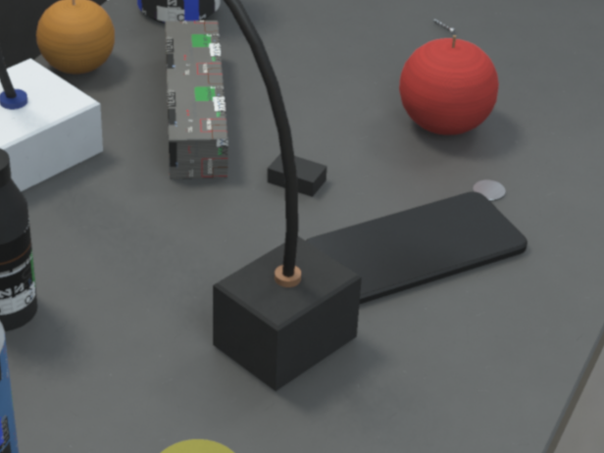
What's the distance to the phone at (423,244) from the camera position? No need to be exact. -> 103cm
Pick the farther one: the coin at (490,189) or point (241,308). -> the coin at (490,189)
From the camera, how far is the box at (195,101)? No need to be exact. -> 112cm
Which has the lower depth value, point (20,407) or the block at (306,175)? -> point (20,407)
